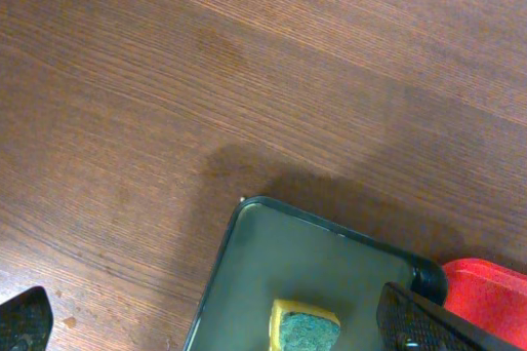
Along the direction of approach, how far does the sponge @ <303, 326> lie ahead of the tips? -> 0.129 m
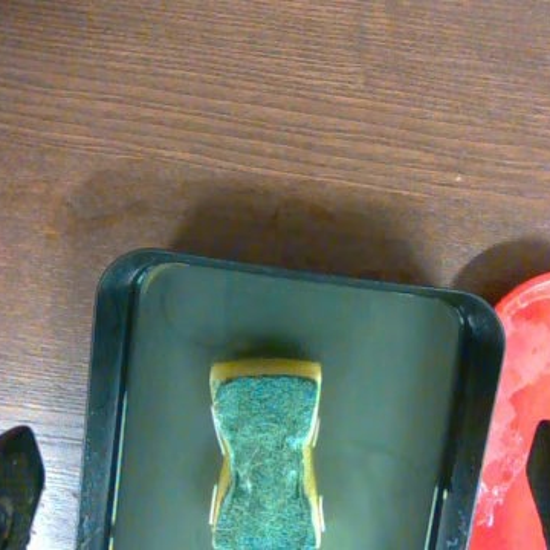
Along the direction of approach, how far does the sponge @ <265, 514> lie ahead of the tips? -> 0.097 m
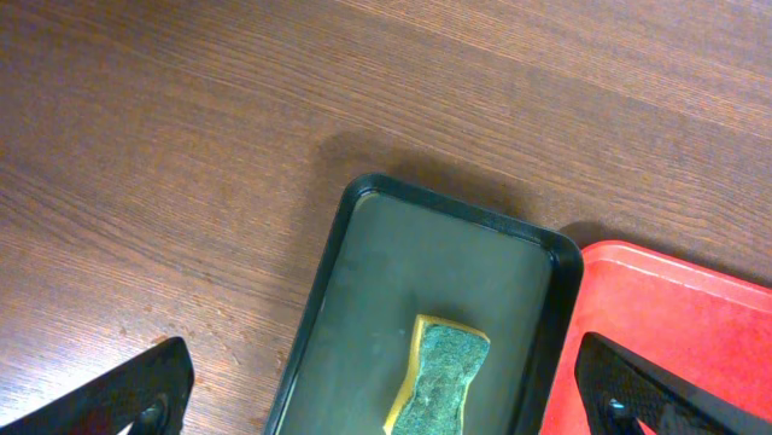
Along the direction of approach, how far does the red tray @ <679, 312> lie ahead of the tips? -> 0.191 m
